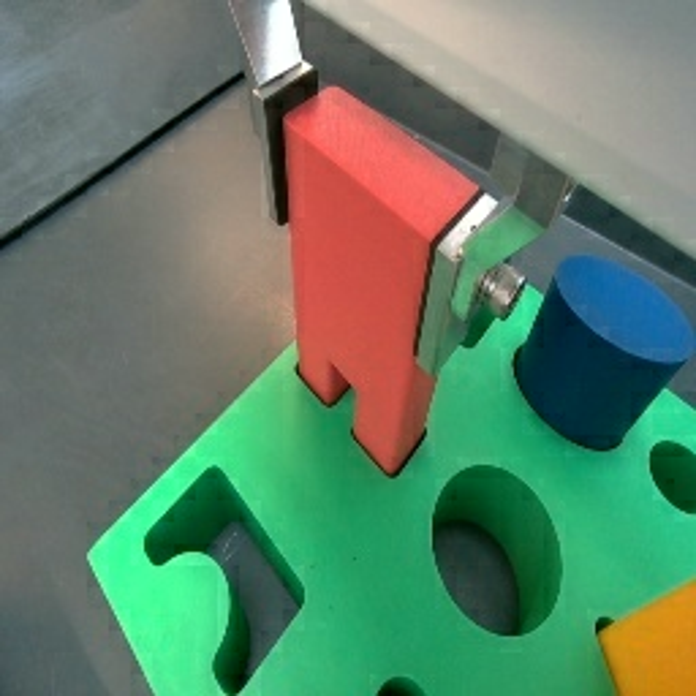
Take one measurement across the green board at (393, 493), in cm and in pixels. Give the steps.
True size ≈ 22.3 cm
Edges: (148, 493), (662, 493)
Size in pixels = 662 - 148 = 514 px
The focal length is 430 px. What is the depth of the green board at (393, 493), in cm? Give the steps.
Depth = focal length * true size / size in pixels = 430 * 22.3 / 514 = 18.7 cm
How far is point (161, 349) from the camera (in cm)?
27.8
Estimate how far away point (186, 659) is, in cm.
15.2
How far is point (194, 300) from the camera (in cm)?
29.9
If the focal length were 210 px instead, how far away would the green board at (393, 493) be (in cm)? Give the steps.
Depth = focal length * true size / size in pixels = 210 * 22.3 / 514 = 9.1 cm
